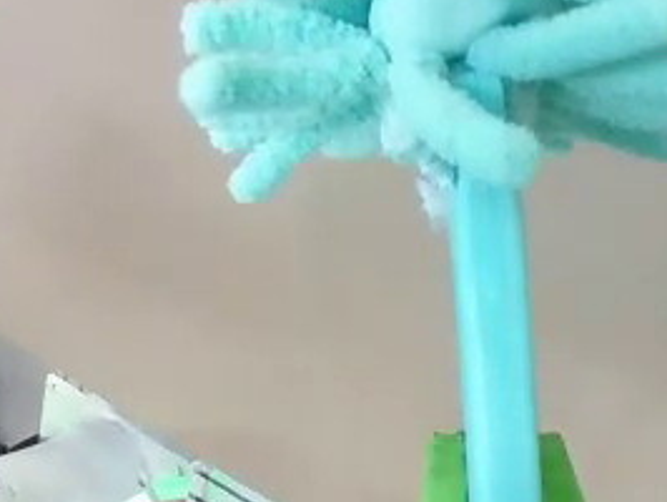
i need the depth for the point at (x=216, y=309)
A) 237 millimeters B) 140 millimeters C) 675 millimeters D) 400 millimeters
C

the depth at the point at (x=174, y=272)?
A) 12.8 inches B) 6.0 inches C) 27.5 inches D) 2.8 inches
C

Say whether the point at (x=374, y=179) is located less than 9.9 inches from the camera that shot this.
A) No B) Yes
A

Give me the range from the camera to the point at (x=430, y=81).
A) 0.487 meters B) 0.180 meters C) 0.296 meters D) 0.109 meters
D

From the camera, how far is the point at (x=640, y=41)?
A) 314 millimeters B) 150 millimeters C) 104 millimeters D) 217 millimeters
C

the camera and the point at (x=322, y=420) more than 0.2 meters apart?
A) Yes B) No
A

